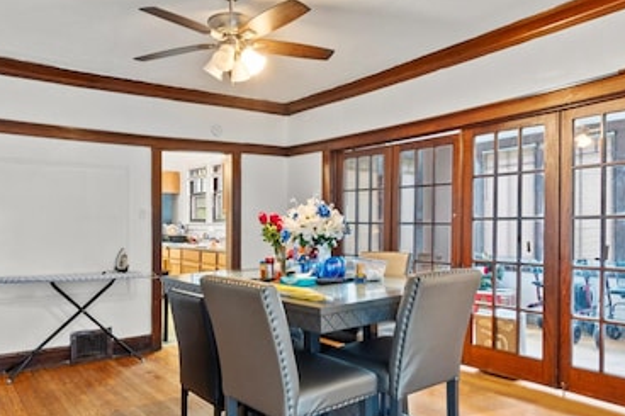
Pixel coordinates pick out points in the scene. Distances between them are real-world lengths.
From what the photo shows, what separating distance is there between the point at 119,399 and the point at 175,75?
2.74 m

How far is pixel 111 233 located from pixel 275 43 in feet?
8.11

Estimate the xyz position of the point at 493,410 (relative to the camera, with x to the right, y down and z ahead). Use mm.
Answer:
(1136, 1285, 3250)

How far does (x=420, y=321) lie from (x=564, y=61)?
2262 millimetres

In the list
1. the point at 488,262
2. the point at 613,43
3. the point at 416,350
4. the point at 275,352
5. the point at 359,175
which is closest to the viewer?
the point at 275,352

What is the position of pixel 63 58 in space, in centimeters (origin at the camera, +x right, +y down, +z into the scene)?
(-197, -117, 399)

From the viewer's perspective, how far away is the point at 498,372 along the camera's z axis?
152 inches

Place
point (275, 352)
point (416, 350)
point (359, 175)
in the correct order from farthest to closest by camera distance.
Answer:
1. point (359, 175)
2. point (416, 350)
3. point (275, 352)

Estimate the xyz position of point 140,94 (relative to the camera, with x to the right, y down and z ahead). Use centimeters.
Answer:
(-159, -103, 468)

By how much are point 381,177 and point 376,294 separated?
280cm

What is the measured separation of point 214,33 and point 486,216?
2390mm

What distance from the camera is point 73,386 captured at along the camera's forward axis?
142 inches

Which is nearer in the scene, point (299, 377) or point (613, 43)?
point (299, 377)

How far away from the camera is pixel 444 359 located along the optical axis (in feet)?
7.40

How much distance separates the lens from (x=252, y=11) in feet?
10.5

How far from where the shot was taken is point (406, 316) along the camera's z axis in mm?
2011

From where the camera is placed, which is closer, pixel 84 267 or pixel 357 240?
pixel 84 267

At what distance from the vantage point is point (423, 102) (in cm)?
432

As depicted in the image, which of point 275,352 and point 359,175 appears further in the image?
point 359,175

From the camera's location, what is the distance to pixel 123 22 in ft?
11.0

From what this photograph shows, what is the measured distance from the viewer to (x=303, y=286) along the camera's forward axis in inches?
96.0

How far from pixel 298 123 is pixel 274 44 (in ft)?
8.50

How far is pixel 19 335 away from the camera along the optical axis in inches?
158
